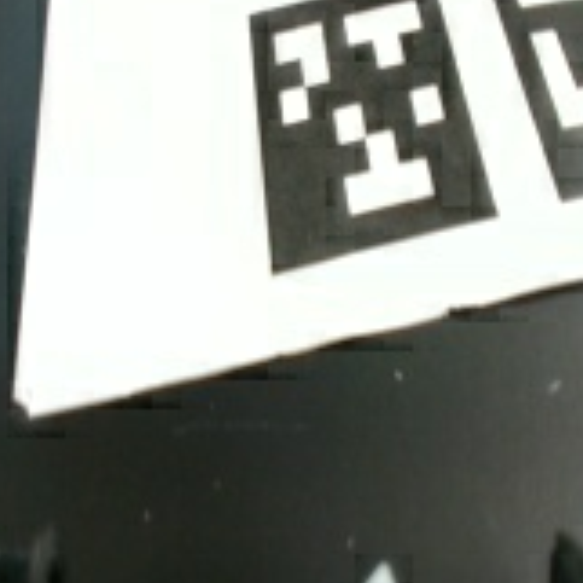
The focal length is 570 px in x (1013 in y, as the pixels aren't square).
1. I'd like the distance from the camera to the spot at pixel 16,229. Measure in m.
approx. 0.126 m
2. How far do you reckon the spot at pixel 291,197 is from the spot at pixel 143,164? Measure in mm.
approx. 35 mm
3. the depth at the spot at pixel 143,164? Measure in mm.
approx. 131 mm
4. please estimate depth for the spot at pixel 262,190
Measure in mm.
approx. 127 mm
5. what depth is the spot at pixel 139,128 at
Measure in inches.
approx. 5.3 in
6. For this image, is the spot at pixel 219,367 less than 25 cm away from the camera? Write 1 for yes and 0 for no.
1
